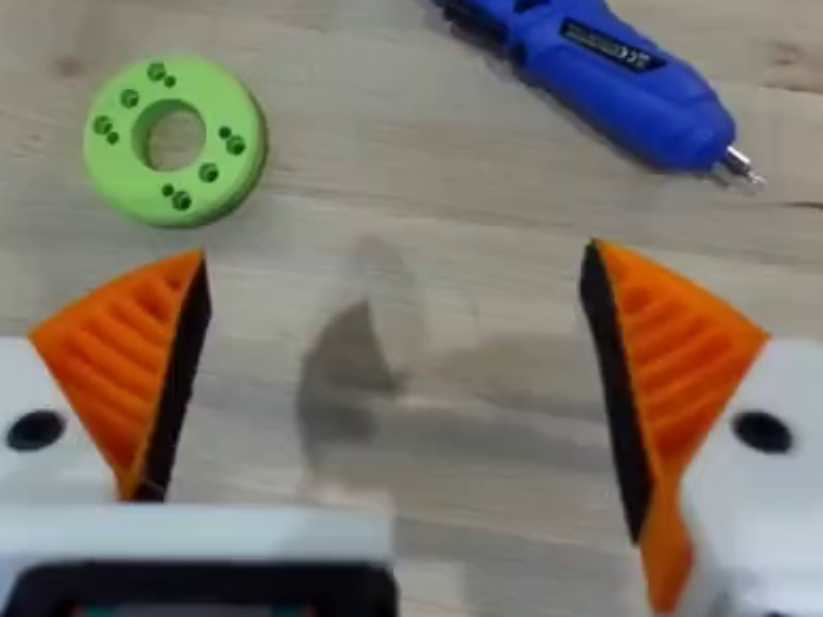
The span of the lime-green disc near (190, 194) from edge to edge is 91 mm.
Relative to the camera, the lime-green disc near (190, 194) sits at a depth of 384 mm.
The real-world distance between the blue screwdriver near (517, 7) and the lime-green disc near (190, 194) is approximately 184 mm.
